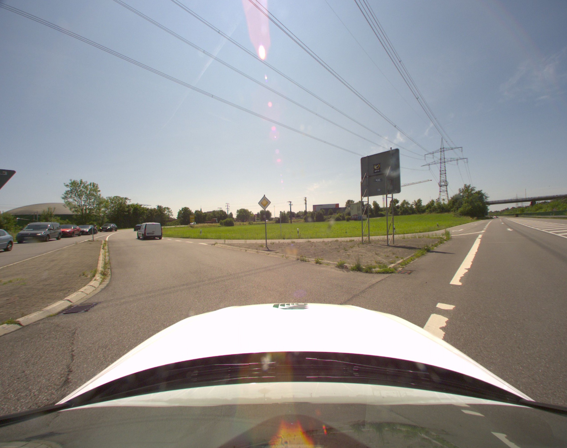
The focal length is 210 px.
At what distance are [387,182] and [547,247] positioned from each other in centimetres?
734

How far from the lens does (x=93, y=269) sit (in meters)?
7.10

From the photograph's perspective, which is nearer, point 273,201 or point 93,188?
point 273,201

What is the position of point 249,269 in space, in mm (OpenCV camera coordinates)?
(-1244, 1544, 7042)

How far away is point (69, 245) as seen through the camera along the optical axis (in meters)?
16.6

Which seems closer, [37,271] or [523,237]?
[37,271]

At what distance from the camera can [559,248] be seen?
8.87 m

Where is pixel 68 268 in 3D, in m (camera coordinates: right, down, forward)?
(-7.58, 1.56, 7.34)

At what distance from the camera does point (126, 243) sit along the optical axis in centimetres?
1860

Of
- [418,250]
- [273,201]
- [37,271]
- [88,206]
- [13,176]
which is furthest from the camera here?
[88,206]

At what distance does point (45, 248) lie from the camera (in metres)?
14.9

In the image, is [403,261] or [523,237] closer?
[403,261]

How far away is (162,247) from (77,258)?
4.86 meters

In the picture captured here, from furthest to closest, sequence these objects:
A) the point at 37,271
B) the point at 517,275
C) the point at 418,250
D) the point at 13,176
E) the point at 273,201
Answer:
the point at 273,201 > the point at 418,250 > the point at 37,271 > the point at 13,176 > the point at 517,275

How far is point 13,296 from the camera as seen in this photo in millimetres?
4437

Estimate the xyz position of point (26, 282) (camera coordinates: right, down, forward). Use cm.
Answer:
(-687, 154, 558)

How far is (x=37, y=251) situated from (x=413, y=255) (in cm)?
2183

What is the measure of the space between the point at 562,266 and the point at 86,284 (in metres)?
12.8

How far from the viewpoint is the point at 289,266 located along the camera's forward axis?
7.36m

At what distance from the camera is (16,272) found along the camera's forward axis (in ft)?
22.7

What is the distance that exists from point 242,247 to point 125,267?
576 cm

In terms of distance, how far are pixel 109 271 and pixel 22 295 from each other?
2109 mm

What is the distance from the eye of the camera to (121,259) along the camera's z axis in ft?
31.7
